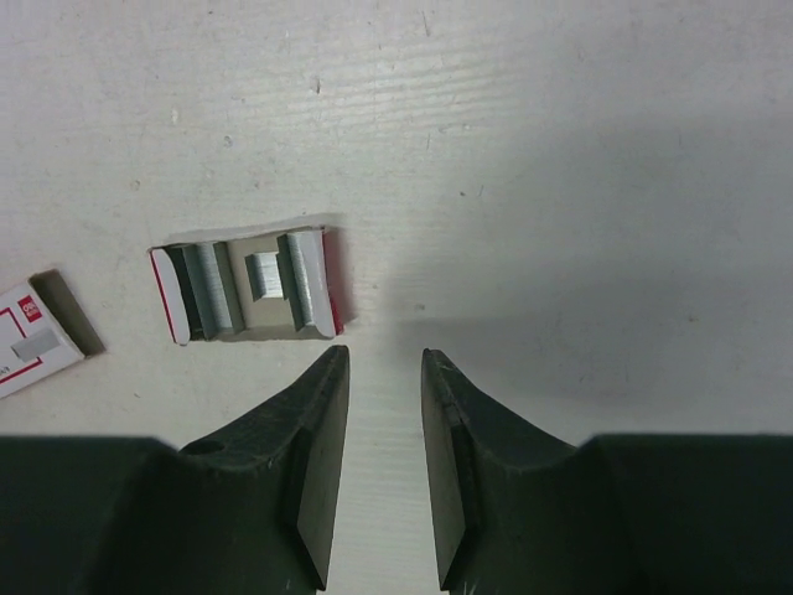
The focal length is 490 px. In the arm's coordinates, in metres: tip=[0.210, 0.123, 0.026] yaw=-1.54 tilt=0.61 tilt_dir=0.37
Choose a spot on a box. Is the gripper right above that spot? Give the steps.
Box: pixel (47, 335)
Where the gripper would land: (402, 327)
Error right in the picture ~ -0.145 m
Error up in the picture ~ -0.012 m
Picture right, in the arm's axes = (cos(yaw), sin(yaw)) = (cos(-1.54), sin(-1.54)) = (0.031, -1.000)
Picture up, in the arm's axes = (-sin(yaw), cos(yaw)) = (1.000, 0.031)
Move = error right * picture right + error up * picture up = -0.145 * (0.031, -1.000) + (-0.012) * (1.000, 0.031) = (-0.016, 0.145) m
New position = tip + move = (0.210, 0.123) + (-0.016, 0.145) = (0.194, 0.268) m
Length of the move = sqrt((-0.016)**2 + 0.145**2) = 0.146 m
Lined up (within 0.02 m)? 0.146 >= 0.02, so no
